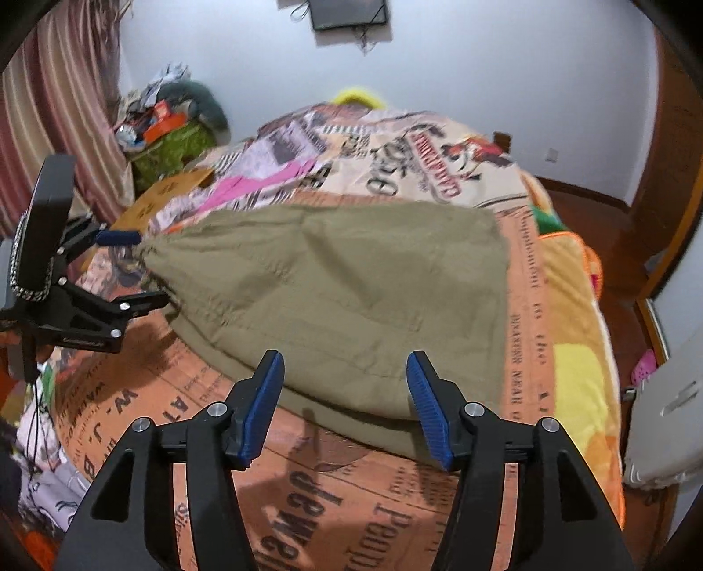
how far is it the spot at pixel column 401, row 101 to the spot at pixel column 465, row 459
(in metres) It comes to 1.647 metres.
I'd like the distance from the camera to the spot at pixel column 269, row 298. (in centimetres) 22.3 centimetres or so.
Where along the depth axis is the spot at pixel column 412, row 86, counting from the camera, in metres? Looks like 1.148 metres.
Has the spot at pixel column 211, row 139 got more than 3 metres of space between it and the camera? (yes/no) no
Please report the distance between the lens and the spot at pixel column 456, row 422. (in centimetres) Approximately 7.2 centimetres.
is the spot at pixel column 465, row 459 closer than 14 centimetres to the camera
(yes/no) yes
